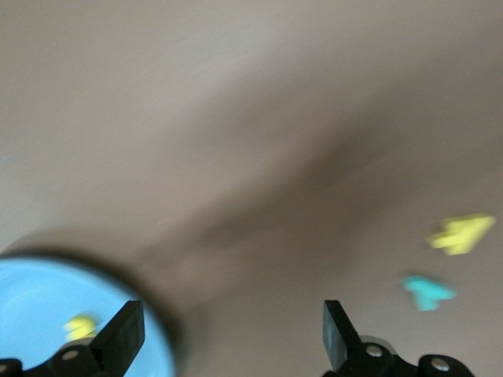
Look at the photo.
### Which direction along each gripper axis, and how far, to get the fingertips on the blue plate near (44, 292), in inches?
left 6.3 inches, down 1.0 inches, forward 3.1 inches

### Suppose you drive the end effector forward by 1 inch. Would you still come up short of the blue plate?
yep

